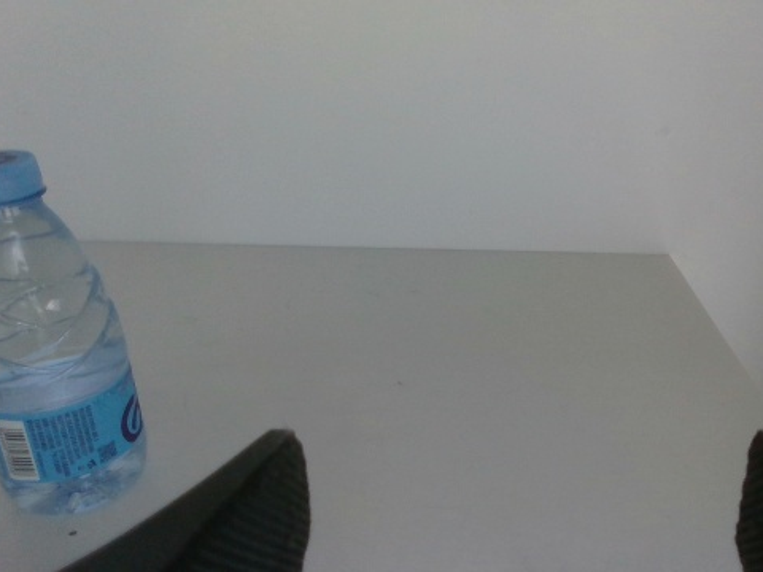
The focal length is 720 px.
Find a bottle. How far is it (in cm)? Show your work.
Position in the image: (62, 410)
Edges: (7, 151), (79, 510)
Span in pixels = √((79 − 7)² + (510 − 151)²) = 366 px
Actual span ≈ 16.5 cm
Distance = focal length × actual span ÷ span in pixels = 720 × 16.5 ÷ 366 = 32.5 cm
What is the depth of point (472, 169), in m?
0.626
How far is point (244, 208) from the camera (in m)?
0.623
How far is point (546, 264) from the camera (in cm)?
65.4
